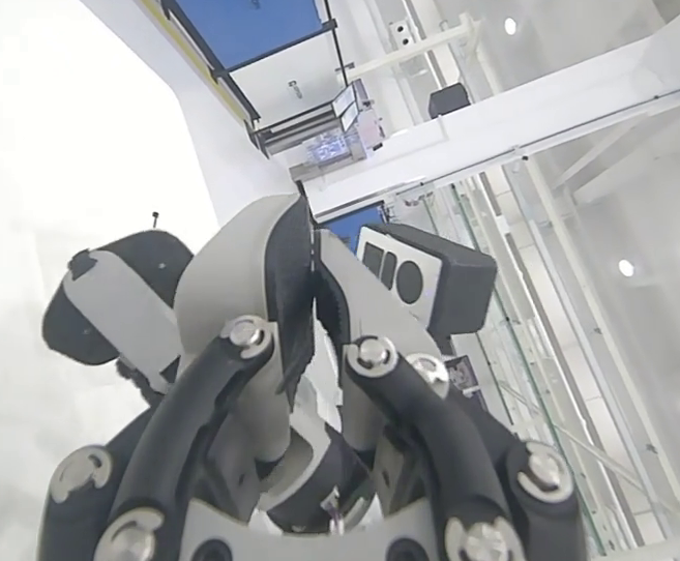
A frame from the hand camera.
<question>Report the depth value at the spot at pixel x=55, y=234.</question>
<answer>0.33 m</answer>
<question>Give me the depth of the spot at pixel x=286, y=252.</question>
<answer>0.11 m</answer>
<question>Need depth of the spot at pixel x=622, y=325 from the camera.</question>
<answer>4.56 m</answer>
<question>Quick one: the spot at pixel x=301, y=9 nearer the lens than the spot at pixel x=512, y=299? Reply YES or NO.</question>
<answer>YES</answer>
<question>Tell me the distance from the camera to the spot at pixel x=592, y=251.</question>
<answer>4.55 m</answer>
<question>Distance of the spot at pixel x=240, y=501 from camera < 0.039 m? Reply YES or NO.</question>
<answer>NO</answer>
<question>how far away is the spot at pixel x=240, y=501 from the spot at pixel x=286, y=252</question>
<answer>0.05 m</answer>
